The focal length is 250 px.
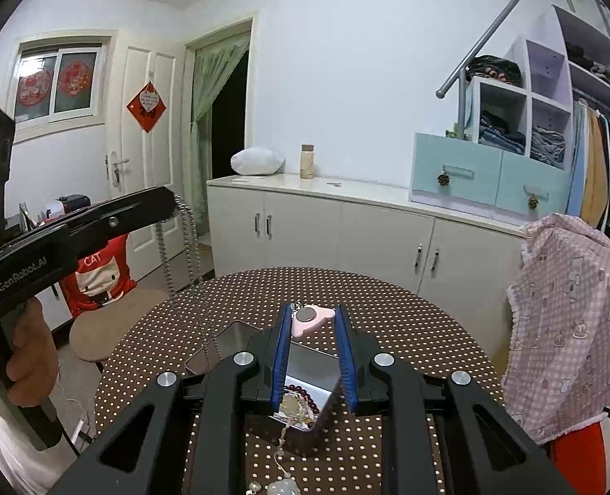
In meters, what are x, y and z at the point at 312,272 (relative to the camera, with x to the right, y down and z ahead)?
(0.016, 0.053, 0.532)

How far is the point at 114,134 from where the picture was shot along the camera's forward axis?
4.022 feet

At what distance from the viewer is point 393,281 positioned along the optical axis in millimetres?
1004

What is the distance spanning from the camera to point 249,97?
151.3 cm

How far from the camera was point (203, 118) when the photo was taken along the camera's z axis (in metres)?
2.15

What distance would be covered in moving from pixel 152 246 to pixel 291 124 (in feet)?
4.74

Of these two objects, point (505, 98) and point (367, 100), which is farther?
point (367, 100)

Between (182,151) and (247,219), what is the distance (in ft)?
4.37

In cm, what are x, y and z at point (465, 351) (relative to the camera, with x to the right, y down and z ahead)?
(24.2, 15.8, 30.6)

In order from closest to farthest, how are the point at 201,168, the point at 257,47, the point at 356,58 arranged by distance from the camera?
the point at 356,58 → the point at 257,47 → the point at 201,168

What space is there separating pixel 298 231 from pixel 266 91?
3.368 feet

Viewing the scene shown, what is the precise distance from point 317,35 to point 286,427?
1.75 m

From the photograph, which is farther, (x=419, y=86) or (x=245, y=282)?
(x=419, y=86)

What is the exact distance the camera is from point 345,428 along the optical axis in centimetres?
21.7

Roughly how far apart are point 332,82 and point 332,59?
0.503 feet

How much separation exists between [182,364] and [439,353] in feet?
1.18

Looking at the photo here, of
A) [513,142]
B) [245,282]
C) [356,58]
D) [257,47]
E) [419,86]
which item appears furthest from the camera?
[257,47]

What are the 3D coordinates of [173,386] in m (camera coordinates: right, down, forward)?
(-0.040, 0.042, 0.061)

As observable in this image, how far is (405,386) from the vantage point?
63 millimetres

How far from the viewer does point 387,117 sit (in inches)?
46.69

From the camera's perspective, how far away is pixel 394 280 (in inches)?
39.40

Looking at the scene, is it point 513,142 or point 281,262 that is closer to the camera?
point 513,142

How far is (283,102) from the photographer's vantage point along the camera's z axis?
142.2 centimetres
